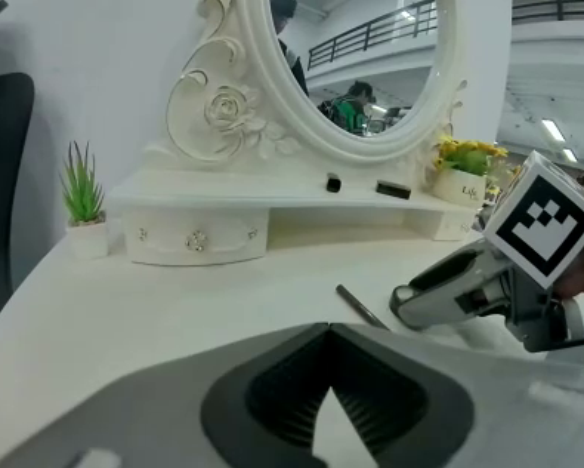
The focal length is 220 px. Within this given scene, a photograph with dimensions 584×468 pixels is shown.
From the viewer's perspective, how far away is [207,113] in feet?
0.92

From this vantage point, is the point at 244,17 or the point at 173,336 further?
the point at 244,17

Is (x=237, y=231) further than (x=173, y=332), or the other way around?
(x=237, y=231)

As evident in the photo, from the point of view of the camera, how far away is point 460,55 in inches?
13.76

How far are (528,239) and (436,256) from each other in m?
0.29

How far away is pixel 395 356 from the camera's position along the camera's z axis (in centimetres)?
7.3

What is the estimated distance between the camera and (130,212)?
22.2cm

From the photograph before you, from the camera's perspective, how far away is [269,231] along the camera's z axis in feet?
1.25

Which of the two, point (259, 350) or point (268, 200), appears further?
point (268, 200)

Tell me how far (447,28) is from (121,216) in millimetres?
754

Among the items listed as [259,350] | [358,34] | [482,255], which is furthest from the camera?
[358,34]

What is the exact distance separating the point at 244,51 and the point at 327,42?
557.6cm

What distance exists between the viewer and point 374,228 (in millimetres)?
460

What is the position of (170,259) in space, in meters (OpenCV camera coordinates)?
(-0.141, 0.031, 0.250)

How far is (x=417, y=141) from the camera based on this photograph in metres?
0.42

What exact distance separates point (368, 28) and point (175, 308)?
17.387 feet

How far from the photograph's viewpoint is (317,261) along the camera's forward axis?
1.028 ft

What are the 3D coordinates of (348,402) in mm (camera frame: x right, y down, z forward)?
(24, 81, 92)

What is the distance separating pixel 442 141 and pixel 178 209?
1.830 ft

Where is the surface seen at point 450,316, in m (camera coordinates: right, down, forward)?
(0.137, 0.077, 0.164)

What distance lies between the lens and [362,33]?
3.28m

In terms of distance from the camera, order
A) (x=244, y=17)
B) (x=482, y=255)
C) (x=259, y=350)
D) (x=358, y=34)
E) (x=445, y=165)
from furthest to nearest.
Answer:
1. (x=358, y=34)
2. (x=445, y=165)
3. (x=244, y=17)
4. (x=482, y=255)
5. (x=259, y=350)

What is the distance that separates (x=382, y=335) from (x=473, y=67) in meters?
0.73
